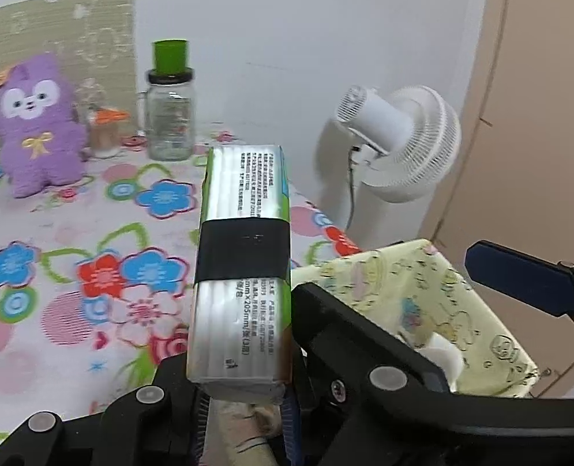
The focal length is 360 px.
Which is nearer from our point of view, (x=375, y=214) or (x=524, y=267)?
(x=524, y=267)

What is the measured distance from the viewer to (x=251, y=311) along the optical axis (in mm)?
79

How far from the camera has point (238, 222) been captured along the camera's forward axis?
0.091 meters

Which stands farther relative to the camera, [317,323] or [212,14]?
[212,14]

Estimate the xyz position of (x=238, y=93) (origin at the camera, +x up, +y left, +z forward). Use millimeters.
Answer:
(283, 92, 675)

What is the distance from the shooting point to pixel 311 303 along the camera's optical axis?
91 millimetres

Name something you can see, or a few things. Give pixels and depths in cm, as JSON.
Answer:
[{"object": "purple plush toy", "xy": [35, 127], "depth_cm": 38.6}, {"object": "small orange-lidded cup", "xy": [107, 127], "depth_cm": 48.3}, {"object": "white fan", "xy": [398, 146], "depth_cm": 73.5}, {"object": "green lid", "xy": [170, 58], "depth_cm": 43.7}, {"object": "flowered table", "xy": [18, 272], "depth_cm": 30.5}]

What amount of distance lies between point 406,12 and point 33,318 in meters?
1.009

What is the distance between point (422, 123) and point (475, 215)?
613 mm

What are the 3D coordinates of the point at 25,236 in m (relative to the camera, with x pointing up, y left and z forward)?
(-0.004, 0.317, 0.349)

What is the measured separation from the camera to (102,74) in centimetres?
50.1

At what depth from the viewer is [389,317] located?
315 millimetres

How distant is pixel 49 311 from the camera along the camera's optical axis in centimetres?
27.7

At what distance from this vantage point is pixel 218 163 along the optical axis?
0.332 feet

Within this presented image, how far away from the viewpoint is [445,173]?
68.1 centimetres

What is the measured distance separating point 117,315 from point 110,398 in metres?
0.085

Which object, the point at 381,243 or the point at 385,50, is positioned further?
the point at 381,243

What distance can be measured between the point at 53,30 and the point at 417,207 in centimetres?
132.1
